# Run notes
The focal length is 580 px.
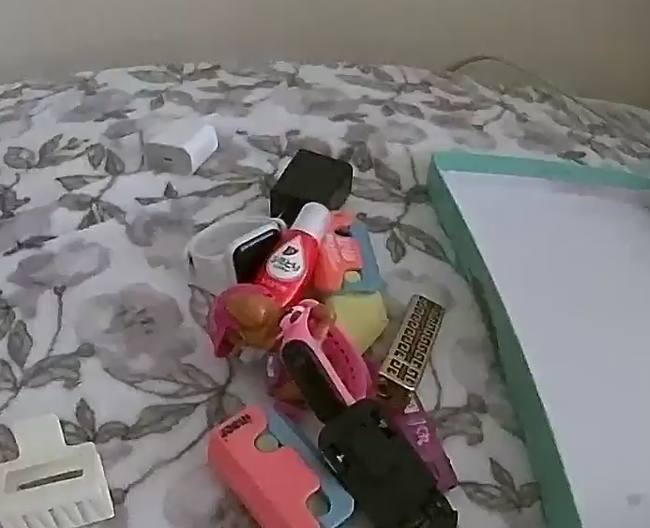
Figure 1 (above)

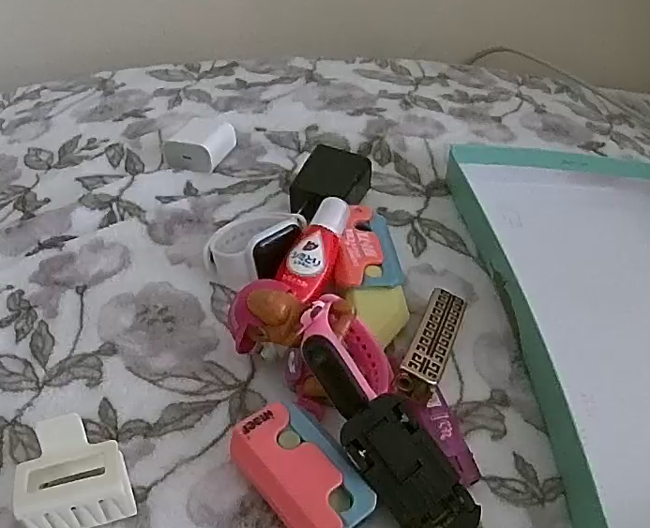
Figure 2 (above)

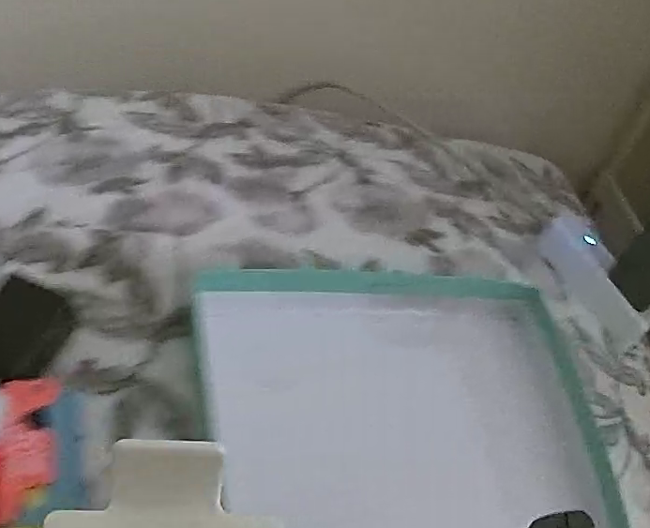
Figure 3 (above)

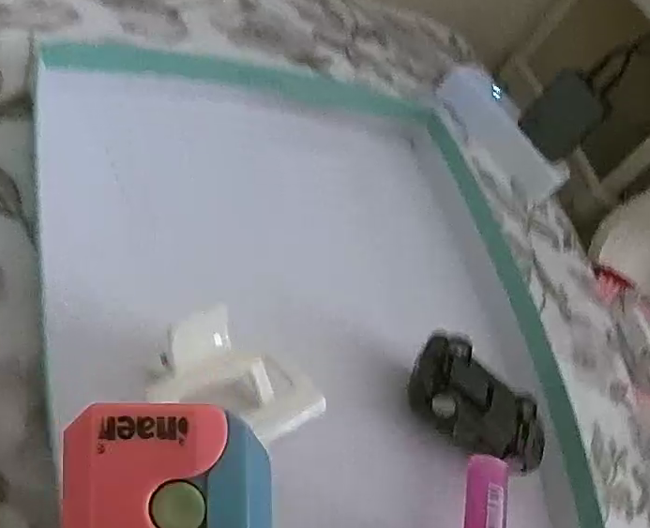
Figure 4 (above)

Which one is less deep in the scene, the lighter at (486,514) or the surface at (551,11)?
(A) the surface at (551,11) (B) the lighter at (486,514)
B
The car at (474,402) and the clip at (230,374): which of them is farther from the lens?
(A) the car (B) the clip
A
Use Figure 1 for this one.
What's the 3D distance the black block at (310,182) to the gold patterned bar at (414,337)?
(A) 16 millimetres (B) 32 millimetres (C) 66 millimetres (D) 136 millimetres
D
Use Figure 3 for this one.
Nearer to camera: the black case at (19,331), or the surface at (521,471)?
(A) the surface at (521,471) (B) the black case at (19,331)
B
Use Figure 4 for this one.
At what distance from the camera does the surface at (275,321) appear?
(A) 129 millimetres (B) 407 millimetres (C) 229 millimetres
C
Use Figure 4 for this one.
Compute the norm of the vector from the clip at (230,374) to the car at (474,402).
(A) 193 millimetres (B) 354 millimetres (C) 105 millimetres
C
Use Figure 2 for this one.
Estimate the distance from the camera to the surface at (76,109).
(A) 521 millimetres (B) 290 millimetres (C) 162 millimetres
A
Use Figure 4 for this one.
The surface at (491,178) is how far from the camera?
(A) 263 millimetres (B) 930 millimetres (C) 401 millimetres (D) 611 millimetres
C
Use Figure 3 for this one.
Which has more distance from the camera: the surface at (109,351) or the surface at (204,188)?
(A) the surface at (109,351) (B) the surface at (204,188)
B
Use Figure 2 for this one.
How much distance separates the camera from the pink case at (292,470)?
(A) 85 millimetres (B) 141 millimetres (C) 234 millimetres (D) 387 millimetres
C
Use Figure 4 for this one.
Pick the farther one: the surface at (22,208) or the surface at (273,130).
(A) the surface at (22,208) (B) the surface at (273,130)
B
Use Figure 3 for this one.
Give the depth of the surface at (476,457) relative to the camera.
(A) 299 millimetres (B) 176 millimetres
A
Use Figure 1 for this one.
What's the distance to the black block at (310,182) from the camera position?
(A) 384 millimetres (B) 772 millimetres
A
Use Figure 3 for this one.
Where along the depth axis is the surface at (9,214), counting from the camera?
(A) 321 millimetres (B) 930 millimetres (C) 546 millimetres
A
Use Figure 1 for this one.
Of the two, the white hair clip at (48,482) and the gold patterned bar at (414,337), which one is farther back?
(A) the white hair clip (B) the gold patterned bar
B
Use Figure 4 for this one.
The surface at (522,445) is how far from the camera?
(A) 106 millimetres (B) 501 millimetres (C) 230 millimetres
C
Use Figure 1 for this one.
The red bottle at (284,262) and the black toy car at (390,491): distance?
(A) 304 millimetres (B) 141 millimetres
B
